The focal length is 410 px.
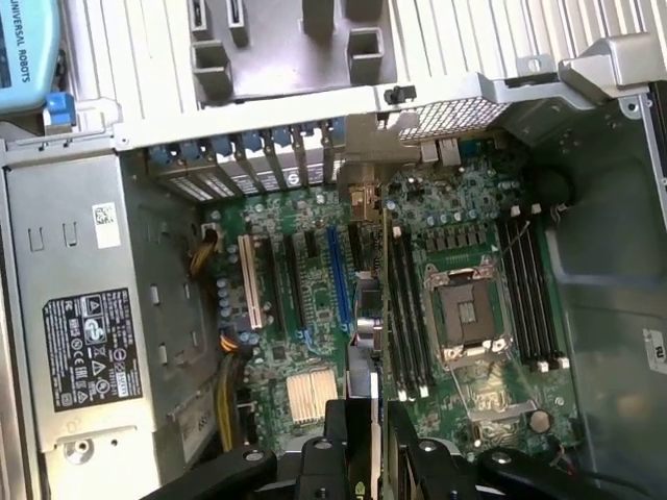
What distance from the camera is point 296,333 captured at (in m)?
0.38

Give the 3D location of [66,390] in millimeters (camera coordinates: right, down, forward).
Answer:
(-153, 77, 232)

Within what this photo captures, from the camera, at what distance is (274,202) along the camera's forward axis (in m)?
0.39

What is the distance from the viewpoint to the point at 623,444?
1.089 feet

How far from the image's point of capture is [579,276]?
14.29 inches

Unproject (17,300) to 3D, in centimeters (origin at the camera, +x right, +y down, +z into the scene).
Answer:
(-18.1, 2.6, 23.3)

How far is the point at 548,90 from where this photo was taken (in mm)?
267

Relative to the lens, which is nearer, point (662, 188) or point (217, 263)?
point (662, 188)

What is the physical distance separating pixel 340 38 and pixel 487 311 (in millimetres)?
315

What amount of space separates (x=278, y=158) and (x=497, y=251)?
0.761 feet

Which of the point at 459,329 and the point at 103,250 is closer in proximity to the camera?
the point at 103,250

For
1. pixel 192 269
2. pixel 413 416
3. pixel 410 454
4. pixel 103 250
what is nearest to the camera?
pixel 410 454

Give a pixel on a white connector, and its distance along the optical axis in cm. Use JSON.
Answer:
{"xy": [248, 282], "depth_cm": 37.4}

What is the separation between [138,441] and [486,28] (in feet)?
1.62

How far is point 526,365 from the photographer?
0.39 metres

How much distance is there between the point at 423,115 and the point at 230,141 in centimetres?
13.3

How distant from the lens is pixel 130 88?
0.42 m

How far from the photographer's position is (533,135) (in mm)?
336

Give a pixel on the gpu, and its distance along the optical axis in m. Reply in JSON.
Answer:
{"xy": [360, 378], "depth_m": 0.129}
